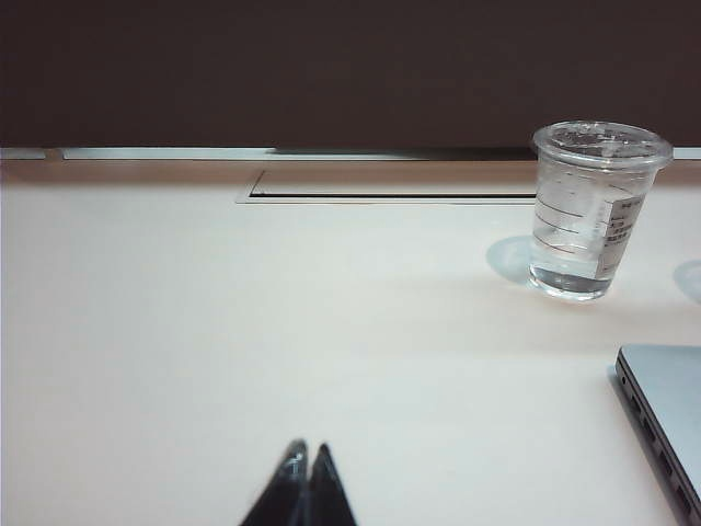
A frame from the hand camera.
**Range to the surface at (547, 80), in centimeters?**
63 centimeters

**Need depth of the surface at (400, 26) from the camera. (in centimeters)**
60 centimeters

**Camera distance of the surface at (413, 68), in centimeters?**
62 centimeters

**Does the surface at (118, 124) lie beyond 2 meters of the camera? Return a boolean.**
False

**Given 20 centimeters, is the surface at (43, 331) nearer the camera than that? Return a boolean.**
False

